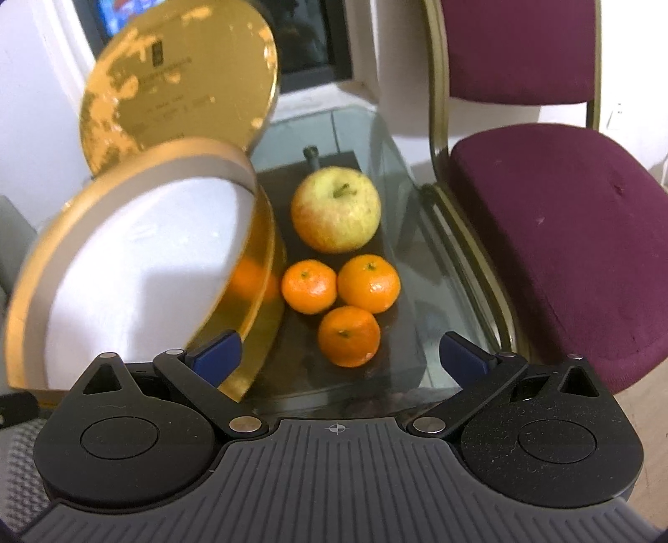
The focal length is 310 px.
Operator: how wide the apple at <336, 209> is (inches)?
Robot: ~3.0 in
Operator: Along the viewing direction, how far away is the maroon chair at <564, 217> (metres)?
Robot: ~0.281 m
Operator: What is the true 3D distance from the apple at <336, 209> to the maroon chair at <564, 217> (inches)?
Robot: ~10.0 in
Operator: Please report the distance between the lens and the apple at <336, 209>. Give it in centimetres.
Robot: ~24.6 cm
